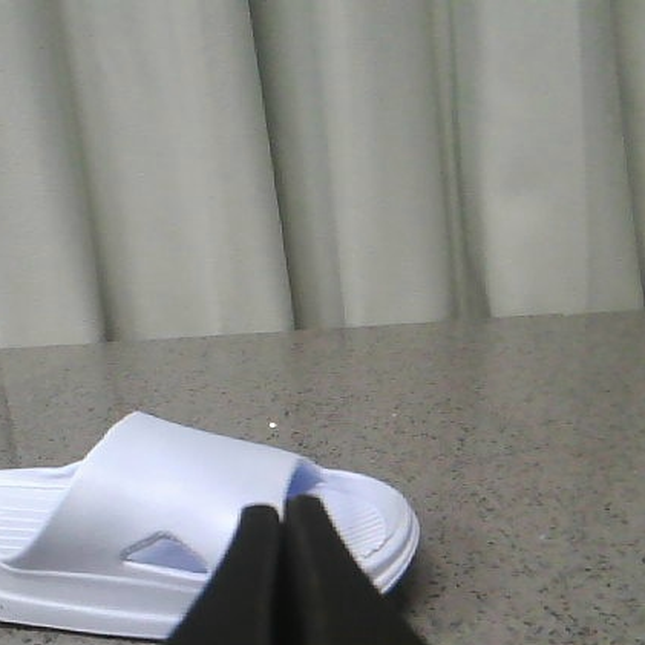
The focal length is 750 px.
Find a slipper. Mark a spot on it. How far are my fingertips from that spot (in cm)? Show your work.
Where the fingertips would meet: pixel (289, 555), depth ≈ 11.7 cm
Slipper: pixel (106, 543), depth ≈ 26.6 cm
Ahead = object depth - fingertip depth = 26.6 - 11.7 = 14.9 cm
Right of the fingertips ≈ -6.4 cm
Down from the fingertips ≈ 3.6 cm
Total distance = sqrt(ahead^2 + right^2 + down^2) = sqrt(14.9^2 + (-6.4)^2 + 3.6^2) = 16.6 cm
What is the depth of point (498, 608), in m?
0.273
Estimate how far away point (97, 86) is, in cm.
60.9
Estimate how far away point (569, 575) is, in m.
0.288
